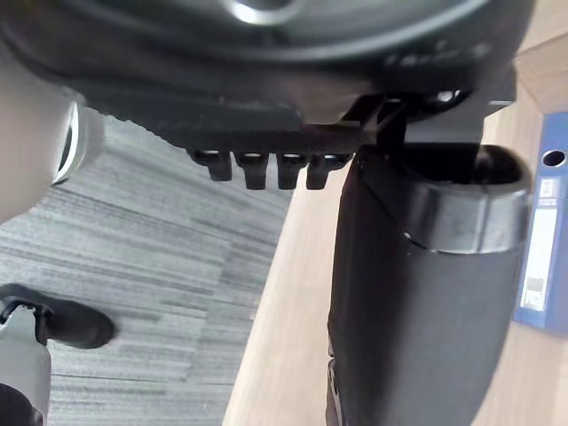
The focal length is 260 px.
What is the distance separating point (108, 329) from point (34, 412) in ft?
0.94

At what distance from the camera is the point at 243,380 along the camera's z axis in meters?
0.63

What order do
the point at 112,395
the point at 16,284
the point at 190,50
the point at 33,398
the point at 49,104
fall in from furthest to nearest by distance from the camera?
the point at 112,395 > the point at 16,284 > the point at 33,398 > the point at 49,104 > the point at 190,50

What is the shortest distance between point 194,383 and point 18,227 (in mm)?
458

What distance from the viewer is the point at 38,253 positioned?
18.56 inches

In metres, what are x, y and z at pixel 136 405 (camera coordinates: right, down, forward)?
(-0.325, 0.365, 0.549)

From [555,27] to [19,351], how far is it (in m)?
0.73

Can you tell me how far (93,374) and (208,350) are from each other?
0.702ft

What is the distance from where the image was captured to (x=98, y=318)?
49.8 cm

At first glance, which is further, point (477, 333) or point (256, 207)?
point (256, 207)

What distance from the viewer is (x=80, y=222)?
1.637 ft

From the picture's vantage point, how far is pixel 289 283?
652mm

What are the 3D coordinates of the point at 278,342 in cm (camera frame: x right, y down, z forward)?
(-4.0, 27.5, 63.9)

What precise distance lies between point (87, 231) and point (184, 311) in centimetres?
24.7

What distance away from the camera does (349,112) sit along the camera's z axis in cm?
6.2

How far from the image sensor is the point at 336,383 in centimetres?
6.6

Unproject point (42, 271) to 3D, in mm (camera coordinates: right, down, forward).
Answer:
(-449, 78, 474)

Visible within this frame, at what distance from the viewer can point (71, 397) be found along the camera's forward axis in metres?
0.50

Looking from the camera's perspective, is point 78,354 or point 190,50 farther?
point 78,354

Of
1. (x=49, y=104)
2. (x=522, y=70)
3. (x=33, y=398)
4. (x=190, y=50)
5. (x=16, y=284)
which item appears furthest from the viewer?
(x=16, y=284)

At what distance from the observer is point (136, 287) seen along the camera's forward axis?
1.789 ft

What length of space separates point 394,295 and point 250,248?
2.076ft

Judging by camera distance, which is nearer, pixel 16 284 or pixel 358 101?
pixel 358 101
